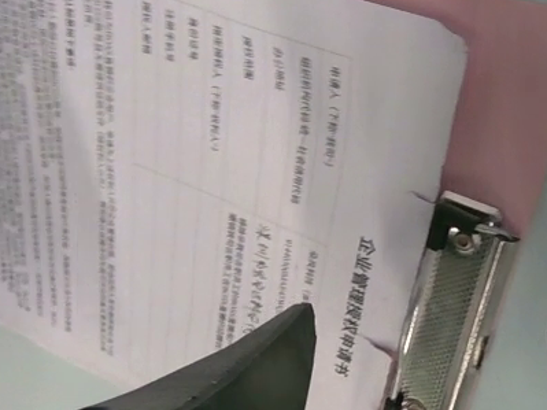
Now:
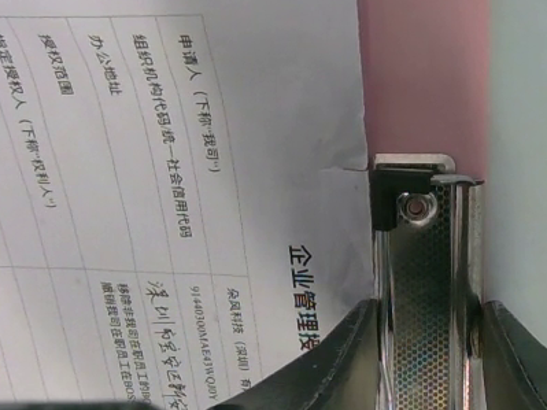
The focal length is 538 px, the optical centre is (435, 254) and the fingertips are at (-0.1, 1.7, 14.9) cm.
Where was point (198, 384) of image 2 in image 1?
[270, 308]
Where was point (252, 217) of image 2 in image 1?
[343, 206]
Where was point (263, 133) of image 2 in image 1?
[369, 151]
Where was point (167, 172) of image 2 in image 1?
[296, 154]
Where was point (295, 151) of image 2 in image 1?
[387, 171]
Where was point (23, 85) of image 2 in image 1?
[223, 64]
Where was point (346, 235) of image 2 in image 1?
[404, 243]
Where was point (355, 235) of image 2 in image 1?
[410, 246]
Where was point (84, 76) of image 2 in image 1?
[262, 71]
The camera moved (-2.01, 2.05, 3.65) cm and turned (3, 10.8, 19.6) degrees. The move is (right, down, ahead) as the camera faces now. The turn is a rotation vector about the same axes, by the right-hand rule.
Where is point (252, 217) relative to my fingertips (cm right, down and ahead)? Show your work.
In image 1: (343, 206)
Lens distortion: small
Corrected for the turn = (343, 206) rotated by (-3, -10.8, -19.6) degrees = (229, 285)
Shift in y = 285 - 217 = 68 px
Pixels from centre = 285 - 254 = 31 px
Depth = (focal length × move down - pixels from centre × move ahead) / shift = (538 × 2.05 - 31 × 3.65) / 68 = (1102.9 - 113.15) / 68 = 989.75 / 68 = 14.6 cm
Right of the camera = (x - centre x) × depth / focal length = (252 - 435) × 14.6 / 538 = -5.0 cm
Down from the camera = (y - centre y) × depth / focal length = (217 - 254) × 14.6 / 538 = -1.0 cm
From the fingertips = (right, down, depth) - fingertips = (-5.0, -1.0, 14.6) - (-0.1, 1.7, 14.9) = (-4.9, -2.7, -0.3) cm
If I closed now, would that point be between the fingertips? no
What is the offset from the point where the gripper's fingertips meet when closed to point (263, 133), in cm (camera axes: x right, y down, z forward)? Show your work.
In image 1: (369, 151)
Lens distortion: small
Corrected for the turn = (369, 151) rotated by (-3, -10.8, -19.6) degrees = (237, 222)
Shift in y = 222 - 133 = 89 px
Pixels from centre = 222 - 254 = -32 px
Depth = (focal length × move down - pixels from centre × move ahead) / shift = (538 × 2.05 - (-32) × 3.65) / 89 = (1102.9 - (-116.8)) / 89 = 1219.7 / 89 = 13.7 cm
Right of the camera = (x - centre x) × depth / focal length = (263 - 435) × 13.7 / 538 = -4.4 cm
Down from the camera = (y - centre y) × depth / focal length = (133 - 254) × 13.7 / 538 = -3.1 cm
From the fingertips = (right, down, depth) - fingertips = (-4.4, -3.1, 13.7) - (-0.1, 1.7, 14.9) = (-4.3, -4.8, -1.2) cm
If I closed now, would that point be between the fingertips? no
